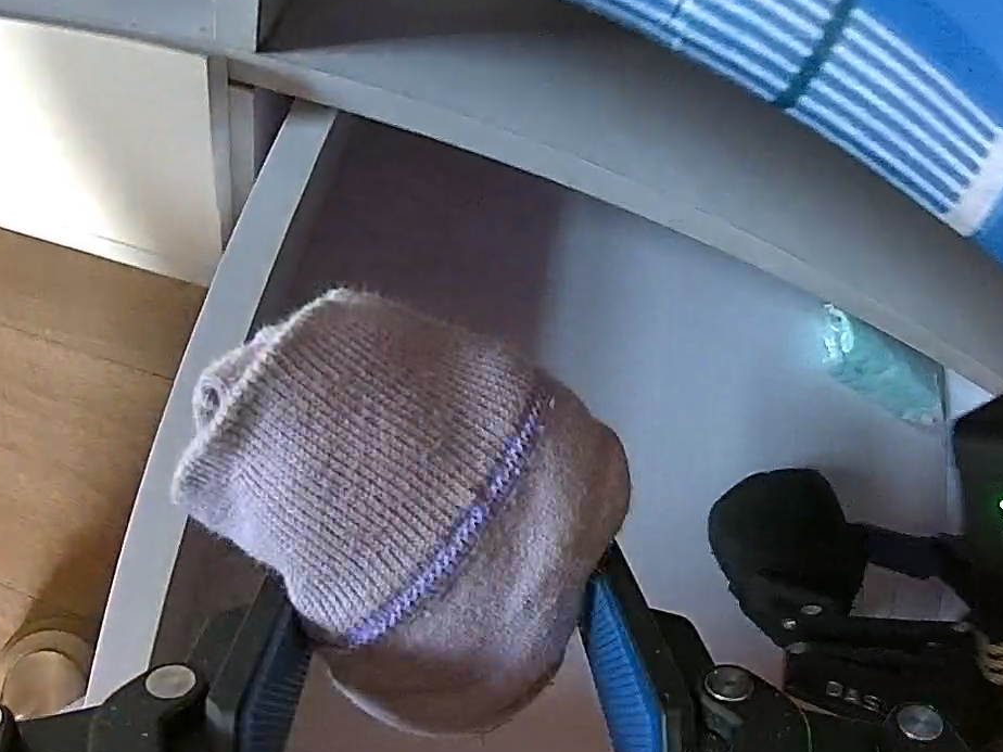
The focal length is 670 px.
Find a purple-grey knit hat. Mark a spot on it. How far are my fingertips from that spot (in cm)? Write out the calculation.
Where the fingertips would meet: at (444, 544), depth ≈ 13.1 cm
Purple-grey knit hat: at (430, 494), depth ≈ 9.4 cm
Forward = object depth - fingertip depth = 9.4 - 13.1 = -3.7 cm
Right of the fingertips ≈ -0.2 cm
Down from the fingertips ≈ -1.7 cm
Distance = √(forward² + right² + down²) = √((-3.7)² + (-0.2)² + (-1.7)²) = 4.1 cm
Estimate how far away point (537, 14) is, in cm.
23.4
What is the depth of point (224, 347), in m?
0.194
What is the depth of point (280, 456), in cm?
9.2
